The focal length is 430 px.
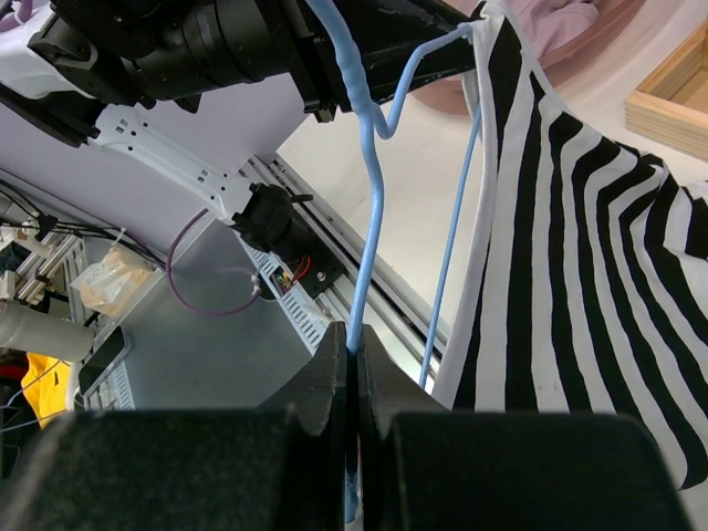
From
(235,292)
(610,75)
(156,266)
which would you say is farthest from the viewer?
(156,266)

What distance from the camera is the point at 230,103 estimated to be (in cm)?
82.4

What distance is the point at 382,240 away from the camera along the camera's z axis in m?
0.64

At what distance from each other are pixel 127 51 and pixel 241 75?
65 millimetres

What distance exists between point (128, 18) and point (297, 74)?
92 mm

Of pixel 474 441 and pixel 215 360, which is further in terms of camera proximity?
pixel 215 360

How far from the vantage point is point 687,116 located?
1.425ft

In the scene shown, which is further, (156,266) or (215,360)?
(156,266)

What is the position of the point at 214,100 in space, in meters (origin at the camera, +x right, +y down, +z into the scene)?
(-0.269, -0.317, 0.803)

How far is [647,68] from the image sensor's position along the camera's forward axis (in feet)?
1.75

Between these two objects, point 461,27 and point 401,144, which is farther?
point 401,144

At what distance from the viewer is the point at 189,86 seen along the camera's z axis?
0.27 m

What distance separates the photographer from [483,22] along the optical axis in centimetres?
24.6

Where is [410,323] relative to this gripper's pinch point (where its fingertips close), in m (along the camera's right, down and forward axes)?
(0.070, 0.050, 0.411)

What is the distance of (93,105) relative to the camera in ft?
1.58

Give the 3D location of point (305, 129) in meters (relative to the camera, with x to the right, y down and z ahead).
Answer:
(-0.104, -0.277, 0.856)

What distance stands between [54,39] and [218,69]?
0.12m

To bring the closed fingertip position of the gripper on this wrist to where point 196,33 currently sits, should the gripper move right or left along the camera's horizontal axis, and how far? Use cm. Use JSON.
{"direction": "left", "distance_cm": 8.8}

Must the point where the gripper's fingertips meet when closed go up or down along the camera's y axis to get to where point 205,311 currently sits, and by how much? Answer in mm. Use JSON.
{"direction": "down", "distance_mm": 55}

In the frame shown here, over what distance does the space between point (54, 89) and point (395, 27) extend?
0.37m

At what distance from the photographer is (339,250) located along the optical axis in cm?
67.2

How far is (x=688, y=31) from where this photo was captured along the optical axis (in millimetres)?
527

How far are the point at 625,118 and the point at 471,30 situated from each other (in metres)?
0.39

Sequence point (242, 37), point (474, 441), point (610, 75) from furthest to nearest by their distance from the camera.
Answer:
1. point (610, 75)
2. point (242, 37)
3. point (474, 441)

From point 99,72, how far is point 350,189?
0.47 meters

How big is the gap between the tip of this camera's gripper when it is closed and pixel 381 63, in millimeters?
164

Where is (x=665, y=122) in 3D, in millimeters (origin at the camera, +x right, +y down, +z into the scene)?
(327, -158, 456)
